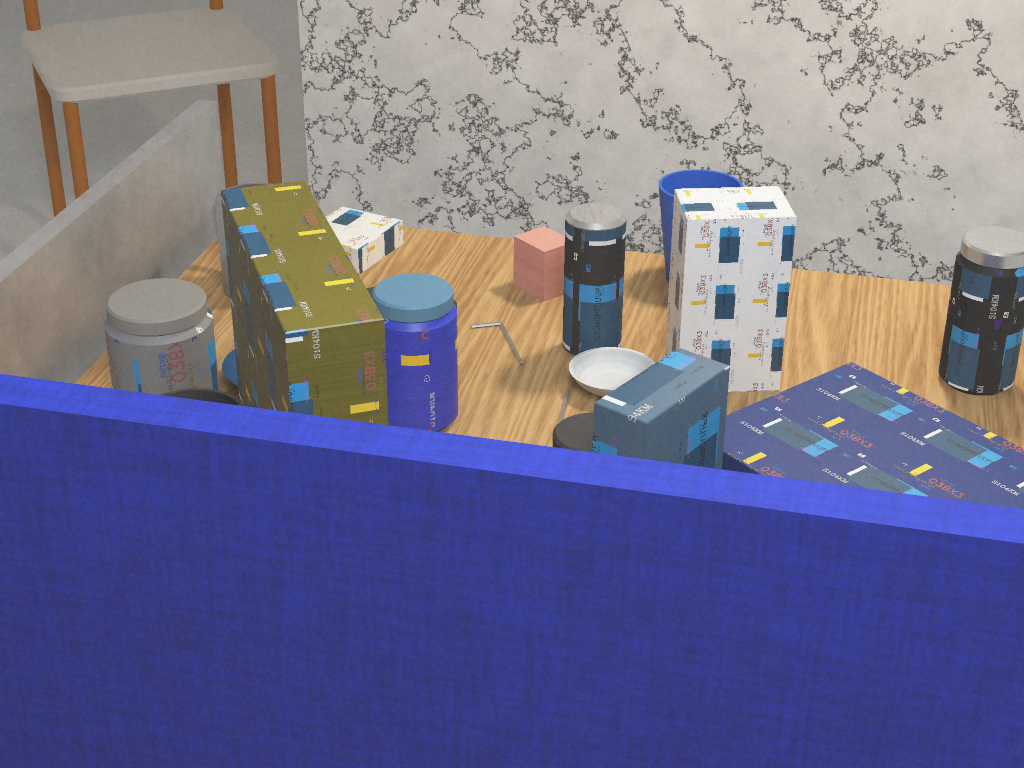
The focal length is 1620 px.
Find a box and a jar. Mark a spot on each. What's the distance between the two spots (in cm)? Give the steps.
Box: pixel (732, 280), depth ≈ 135.3 cm
Jar: pixel (985, 312), depth ≈ 136.0 cm
Difference across the image ≈ 21.4 cm
Depth difference = 136.0 - 135.3 = 0.7 cm
Straight-line distance = sqrt(difference across the image^2 + depth difference^2) = sqrt(21.4^2 + 0.7^2) = 21.4 cm
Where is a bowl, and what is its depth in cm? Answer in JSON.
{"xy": [607, 368], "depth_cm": 143.2}
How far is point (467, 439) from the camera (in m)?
0.564
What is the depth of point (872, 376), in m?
1.288
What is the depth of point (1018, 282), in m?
1.347
